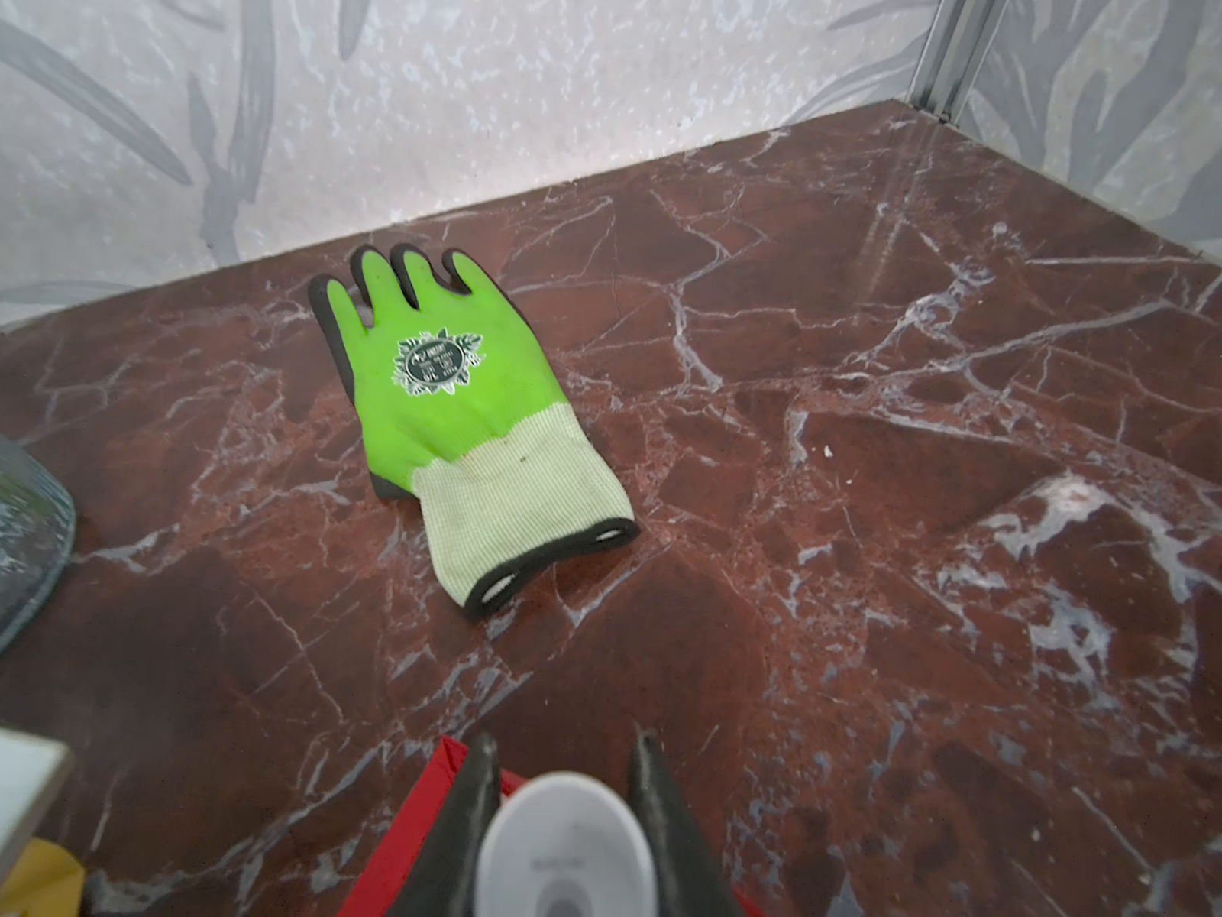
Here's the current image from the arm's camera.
The true width of the green glove is 9.2 cm.
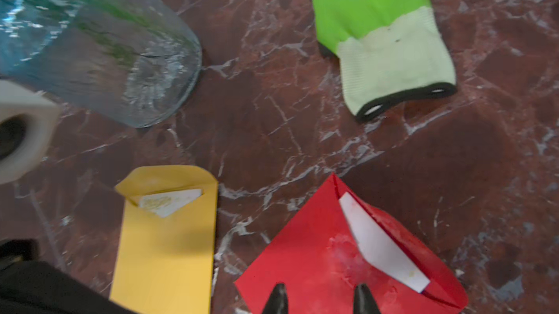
The true width of the white card near 383,254 is 2.1 cm.
